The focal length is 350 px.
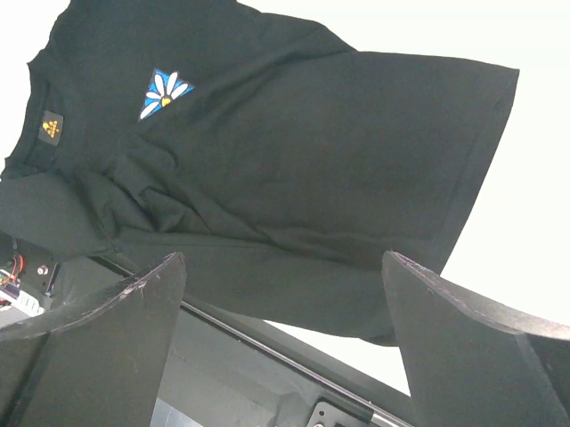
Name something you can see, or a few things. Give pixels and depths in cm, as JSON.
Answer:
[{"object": "little yellow tag", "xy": [51, 129], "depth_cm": 50.4}]

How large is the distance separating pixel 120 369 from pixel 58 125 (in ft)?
1.736

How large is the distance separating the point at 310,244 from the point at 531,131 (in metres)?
0.259

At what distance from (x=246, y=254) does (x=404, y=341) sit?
0.308 metres

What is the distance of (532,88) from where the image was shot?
0.354 metres

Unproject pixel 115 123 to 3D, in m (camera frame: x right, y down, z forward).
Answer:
(-0.235, -0.131, 0.475)

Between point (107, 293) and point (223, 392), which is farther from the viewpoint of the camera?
point (223, 392)

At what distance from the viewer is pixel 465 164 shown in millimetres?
365

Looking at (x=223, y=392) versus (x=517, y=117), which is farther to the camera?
(x=223, y=392)

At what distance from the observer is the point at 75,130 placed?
0.493 metres

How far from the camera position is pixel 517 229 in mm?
360

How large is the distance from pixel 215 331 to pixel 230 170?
8.25 inches

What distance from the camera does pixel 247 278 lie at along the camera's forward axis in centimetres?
41.9

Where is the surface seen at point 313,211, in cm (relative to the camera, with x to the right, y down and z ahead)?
(3.1, -0.8, 40.3)

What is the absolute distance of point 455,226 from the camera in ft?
1.218

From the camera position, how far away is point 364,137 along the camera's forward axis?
15.20 inches

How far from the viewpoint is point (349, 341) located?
0.411m
